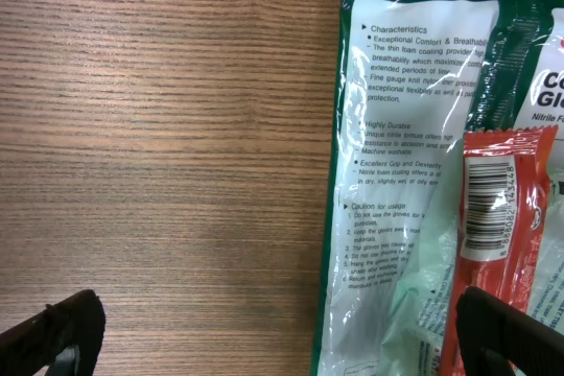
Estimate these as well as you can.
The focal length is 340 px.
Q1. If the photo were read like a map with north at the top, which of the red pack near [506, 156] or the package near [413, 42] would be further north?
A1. the package

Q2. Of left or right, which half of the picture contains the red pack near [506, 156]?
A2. right

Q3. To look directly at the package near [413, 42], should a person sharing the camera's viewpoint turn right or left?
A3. right

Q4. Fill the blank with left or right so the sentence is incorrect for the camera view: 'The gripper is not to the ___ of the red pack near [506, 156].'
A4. left

